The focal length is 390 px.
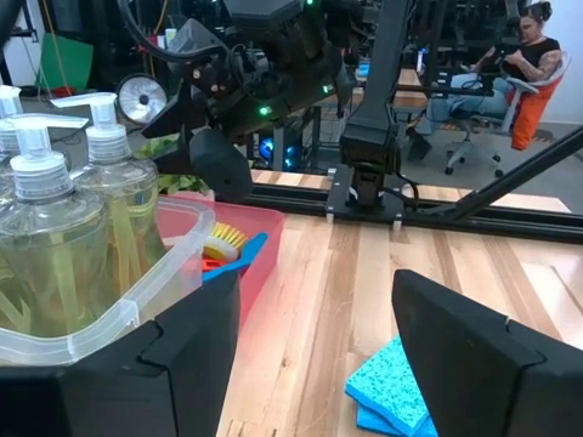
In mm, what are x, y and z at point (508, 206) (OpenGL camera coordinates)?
(364, 19, -665)

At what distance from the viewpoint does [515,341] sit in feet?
0.217

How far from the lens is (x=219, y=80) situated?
0.326 m

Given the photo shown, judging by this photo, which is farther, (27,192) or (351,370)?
(351,370)

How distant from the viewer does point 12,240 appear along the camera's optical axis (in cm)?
20.0

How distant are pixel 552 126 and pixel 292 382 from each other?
4.137m

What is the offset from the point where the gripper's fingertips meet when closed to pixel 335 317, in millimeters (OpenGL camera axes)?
(42, -91, -331)

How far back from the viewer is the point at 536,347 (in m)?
0.064

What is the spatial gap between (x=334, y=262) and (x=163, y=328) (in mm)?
477

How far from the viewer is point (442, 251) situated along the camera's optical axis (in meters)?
0.568

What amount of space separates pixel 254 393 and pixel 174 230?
0.162m

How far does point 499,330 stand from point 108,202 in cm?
24.1

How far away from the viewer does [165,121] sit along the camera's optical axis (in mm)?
356

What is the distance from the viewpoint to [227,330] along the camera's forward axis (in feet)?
0.292

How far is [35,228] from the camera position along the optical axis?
0.203 meters

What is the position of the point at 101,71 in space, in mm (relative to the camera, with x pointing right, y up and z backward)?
(-2361, 1833, -4819)

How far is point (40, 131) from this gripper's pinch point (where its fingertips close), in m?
0.181

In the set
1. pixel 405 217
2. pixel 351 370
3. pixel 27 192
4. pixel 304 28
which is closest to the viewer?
pixel 27 192

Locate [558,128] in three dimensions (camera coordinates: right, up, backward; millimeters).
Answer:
(2407, 817, -3573)

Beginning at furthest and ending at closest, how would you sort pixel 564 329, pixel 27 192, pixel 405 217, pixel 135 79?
pixel 135 79, pixel 405 217, pixel 564 329, pixel 27 192

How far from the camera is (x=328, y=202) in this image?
2.163ft

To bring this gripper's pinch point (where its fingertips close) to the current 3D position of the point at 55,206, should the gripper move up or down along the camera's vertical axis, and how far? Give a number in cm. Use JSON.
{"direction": "up", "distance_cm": 2.6}

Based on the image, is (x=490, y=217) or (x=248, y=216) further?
(x=490, y=217)

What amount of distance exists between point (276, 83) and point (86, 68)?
5.432 meters

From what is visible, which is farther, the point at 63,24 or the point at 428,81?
the point at 63,24

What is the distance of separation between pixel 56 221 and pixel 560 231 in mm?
663

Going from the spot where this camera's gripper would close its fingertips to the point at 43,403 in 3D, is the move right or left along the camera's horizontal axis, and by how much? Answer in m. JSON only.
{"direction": "left", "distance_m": 0.031}
